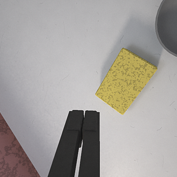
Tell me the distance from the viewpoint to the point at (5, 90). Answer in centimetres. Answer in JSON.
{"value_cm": 47.1}

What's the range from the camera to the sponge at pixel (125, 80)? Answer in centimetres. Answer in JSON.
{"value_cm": 24.3}

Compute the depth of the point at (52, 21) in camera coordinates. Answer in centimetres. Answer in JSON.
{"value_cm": 32.5}

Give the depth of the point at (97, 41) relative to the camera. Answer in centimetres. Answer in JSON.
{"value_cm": 28.0}

